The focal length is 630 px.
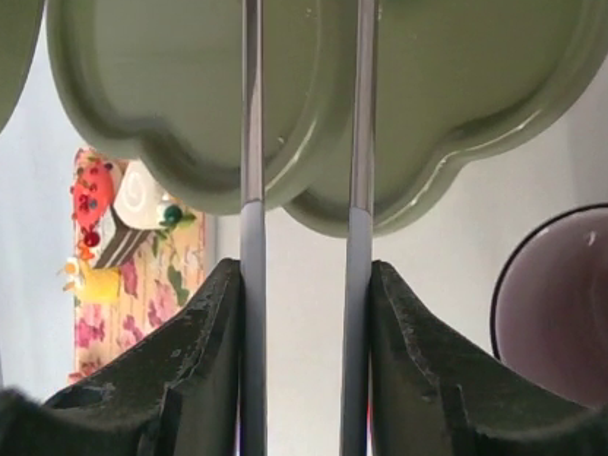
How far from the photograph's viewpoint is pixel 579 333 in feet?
0.872

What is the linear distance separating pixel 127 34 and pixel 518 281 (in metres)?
0.215

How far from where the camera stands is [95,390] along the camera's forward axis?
7.7cm

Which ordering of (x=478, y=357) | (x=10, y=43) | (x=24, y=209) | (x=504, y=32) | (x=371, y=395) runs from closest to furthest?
(x=478, y=357), (x=371, y=395), (x=10, y=43), (x=504, y=32), (x=24, y=209)

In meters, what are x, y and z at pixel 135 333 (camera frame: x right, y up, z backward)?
(-0.150, -0.094, -0.570)

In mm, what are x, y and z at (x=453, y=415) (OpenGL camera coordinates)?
(15, -19, -65)

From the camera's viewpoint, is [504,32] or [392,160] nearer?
[504,32]

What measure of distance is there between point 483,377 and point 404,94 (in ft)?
0.908

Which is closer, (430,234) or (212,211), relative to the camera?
(212,211)

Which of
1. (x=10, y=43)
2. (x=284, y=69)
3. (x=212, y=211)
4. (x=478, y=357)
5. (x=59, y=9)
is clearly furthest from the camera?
(x=59, y=9)

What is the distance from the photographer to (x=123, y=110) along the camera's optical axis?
1.026 feet

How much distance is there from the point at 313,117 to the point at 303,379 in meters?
0.254

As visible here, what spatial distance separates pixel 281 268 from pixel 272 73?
0.230 metres

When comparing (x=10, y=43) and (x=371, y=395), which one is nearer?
(x=371, y=395)

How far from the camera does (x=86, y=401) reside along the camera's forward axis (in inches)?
2.83

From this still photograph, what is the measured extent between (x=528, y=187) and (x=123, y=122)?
0.202 metres

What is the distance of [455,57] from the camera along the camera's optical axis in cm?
31.9

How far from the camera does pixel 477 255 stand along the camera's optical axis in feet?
1.076

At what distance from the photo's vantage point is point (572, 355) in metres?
0.253

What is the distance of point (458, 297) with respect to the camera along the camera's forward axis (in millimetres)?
338

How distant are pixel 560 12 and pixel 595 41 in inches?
0.81

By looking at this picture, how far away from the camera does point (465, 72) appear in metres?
0.316

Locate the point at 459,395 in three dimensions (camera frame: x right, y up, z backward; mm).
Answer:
(18, -20, -75)
